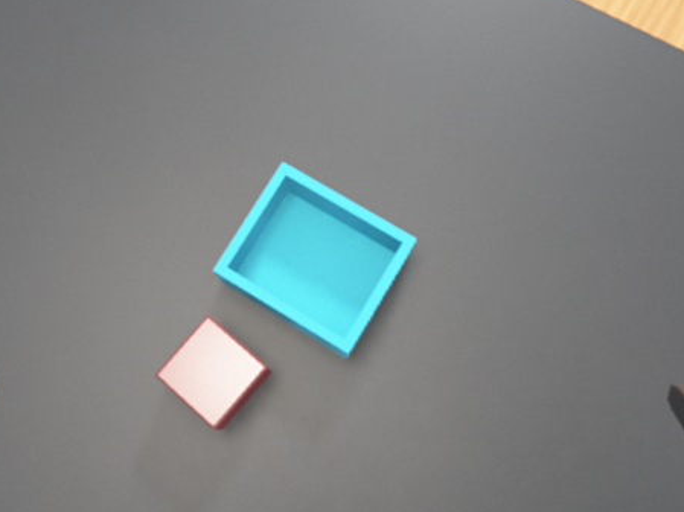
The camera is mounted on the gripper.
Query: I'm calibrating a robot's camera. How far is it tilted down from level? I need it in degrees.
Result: 78
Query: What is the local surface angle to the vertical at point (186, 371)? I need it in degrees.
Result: 90
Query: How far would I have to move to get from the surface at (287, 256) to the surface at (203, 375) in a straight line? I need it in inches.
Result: 3
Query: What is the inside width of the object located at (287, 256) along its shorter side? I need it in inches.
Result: 2
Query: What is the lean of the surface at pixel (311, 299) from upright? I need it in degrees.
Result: 90
